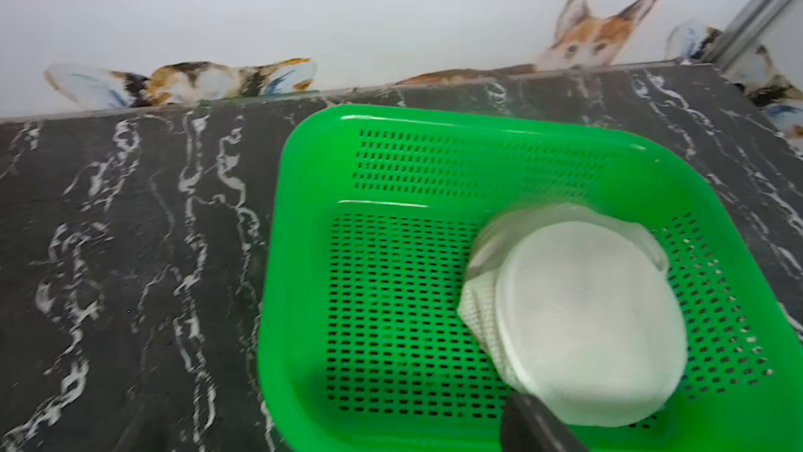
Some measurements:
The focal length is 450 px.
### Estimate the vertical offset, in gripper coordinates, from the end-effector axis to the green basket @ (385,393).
0.223 m down.

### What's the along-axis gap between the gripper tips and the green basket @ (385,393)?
Approximately 0.178 m.

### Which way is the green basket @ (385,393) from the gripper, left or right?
Right!

